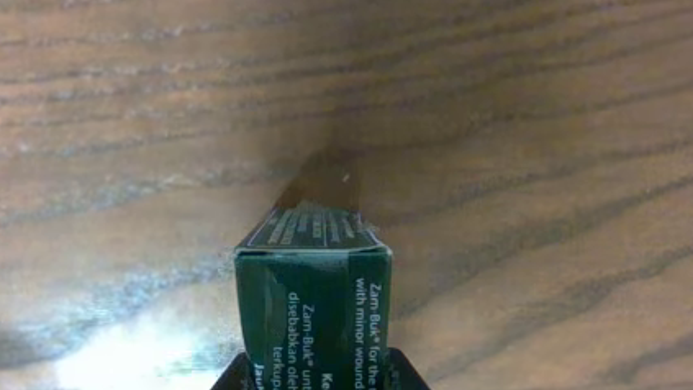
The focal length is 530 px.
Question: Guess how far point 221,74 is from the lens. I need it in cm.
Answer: 13.9

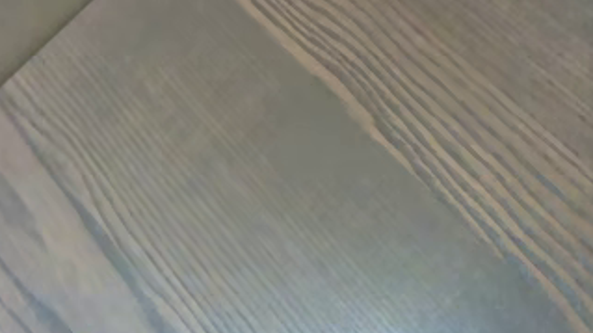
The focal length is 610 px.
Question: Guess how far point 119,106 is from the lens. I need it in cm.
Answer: 49.0

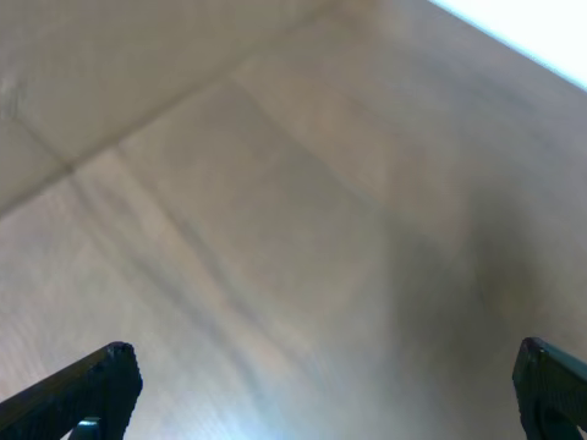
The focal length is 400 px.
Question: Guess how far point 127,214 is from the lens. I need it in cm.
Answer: 50.3

